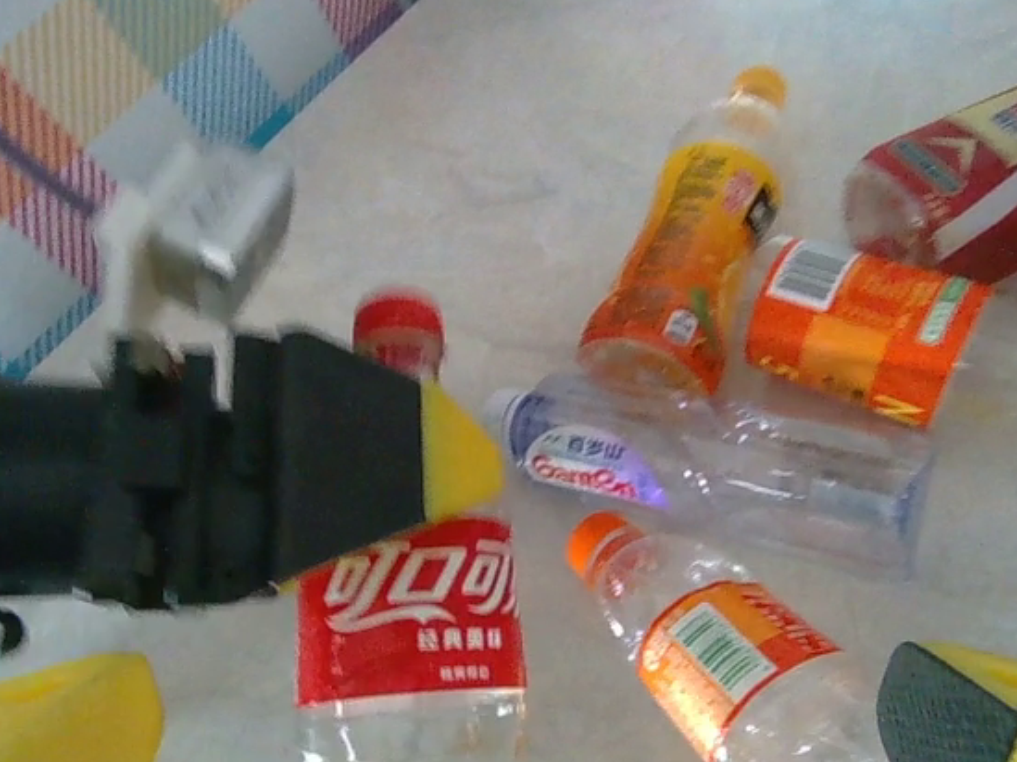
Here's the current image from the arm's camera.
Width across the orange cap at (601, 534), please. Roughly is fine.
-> 0.02 m
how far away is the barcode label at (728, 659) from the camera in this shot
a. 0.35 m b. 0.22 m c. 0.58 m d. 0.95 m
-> b
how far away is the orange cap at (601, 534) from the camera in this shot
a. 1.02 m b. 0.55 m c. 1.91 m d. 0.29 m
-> d
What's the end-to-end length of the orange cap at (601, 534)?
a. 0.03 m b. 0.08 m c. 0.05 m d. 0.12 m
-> a
